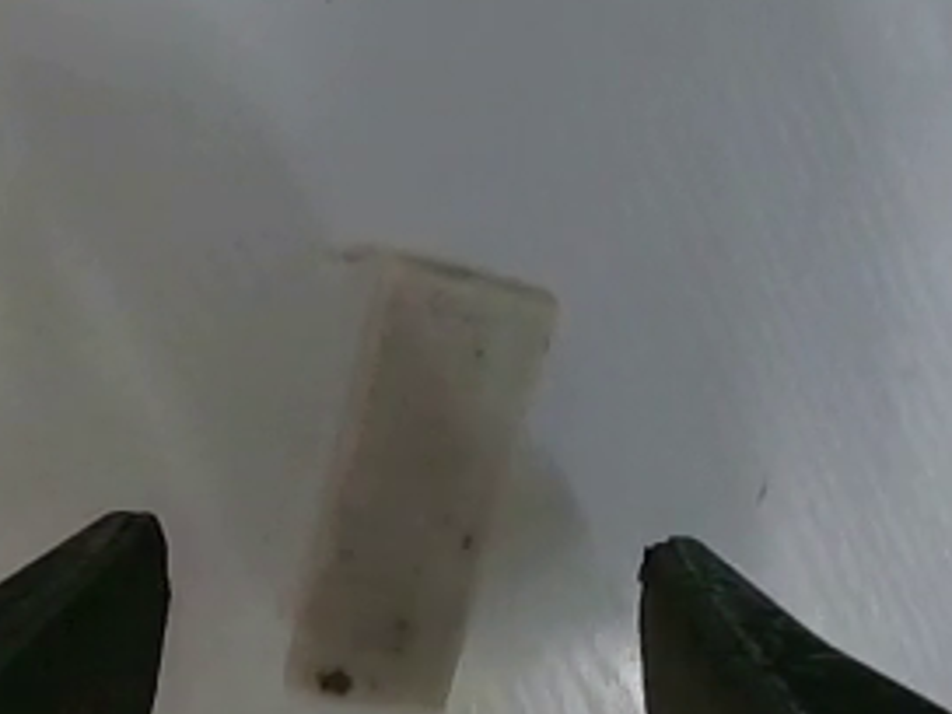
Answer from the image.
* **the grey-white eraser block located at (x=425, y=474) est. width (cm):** 2.0
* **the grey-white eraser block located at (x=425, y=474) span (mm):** 54
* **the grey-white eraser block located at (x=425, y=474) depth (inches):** 6.3
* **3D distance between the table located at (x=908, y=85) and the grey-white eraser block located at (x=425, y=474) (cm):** 7.2
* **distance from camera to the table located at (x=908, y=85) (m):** 0.158
